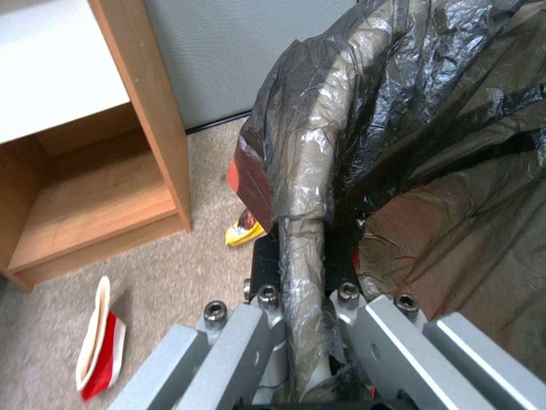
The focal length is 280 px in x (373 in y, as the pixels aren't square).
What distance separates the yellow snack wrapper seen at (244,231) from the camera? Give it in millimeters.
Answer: 601 mm.
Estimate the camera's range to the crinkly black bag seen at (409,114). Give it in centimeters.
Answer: 13.7 cm.
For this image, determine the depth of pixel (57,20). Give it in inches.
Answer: 14.7 in.
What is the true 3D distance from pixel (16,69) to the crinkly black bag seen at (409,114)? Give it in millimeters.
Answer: 513 mm.
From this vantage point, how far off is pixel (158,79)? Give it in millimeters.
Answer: 643 mm.
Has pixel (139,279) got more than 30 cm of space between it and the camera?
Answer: Yes.
